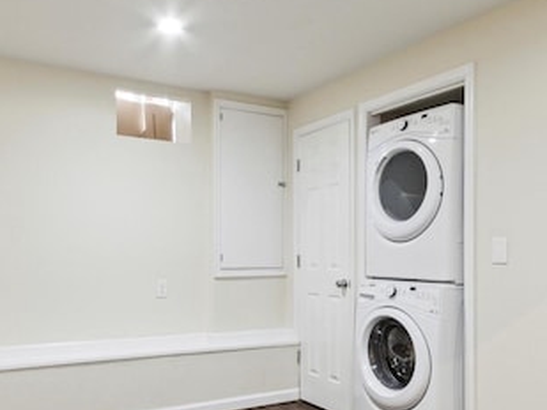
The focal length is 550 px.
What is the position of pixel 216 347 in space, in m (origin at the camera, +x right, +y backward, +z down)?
(-0.39, -3.68, 0.99)

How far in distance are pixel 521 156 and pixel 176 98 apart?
8.12 ft

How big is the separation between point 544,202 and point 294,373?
2.26 m

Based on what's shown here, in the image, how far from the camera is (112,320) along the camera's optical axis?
3.72 meters

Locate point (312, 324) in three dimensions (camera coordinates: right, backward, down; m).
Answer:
(0.28, -3.94, 0.88)

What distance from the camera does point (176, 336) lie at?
396cm

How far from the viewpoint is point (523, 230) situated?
254 centimetres

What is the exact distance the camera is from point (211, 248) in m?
4.13

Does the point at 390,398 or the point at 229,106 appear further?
the point at 229,106

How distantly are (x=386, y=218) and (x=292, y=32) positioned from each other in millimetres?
1161

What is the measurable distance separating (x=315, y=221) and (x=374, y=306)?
1.00 m

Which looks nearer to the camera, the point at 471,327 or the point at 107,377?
the point at 471,327

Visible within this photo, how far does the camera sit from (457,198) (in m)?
2.88

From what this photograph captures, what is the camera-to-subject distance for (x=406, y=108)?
3.62 meters

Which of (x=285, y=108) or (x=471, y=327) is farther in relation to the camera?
(x=285, y=108)

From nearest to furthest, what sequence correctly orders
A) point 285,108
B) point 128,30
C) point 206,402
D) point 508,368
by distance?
1. point 508,368
2. point 128,30
3. point 206,402
4. point 285,108

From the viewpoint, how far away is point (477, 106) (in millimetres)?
2831

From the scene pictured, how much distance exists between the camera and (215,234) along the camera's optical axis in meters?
4.12

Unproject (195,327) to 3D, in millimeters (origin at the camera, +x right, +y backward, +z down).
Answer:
(-592, -4044, 936)

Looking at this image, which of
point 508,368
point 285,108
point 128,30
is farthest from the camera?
point 285,108

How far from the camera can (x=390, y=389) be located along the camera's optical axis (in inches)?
118

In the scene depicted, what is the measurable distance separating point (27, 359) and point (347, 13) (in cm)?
262

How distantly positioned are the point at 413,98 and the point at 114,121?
6.57ft
